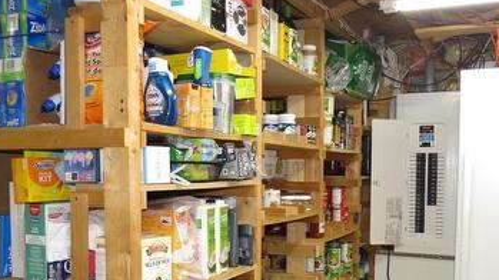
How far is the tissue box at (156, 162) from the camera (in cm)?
131.5
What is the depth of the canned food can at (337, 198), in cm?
285.9
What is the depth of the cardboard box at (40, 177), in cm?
143.2
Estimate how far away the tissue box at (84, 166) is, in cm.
133.3
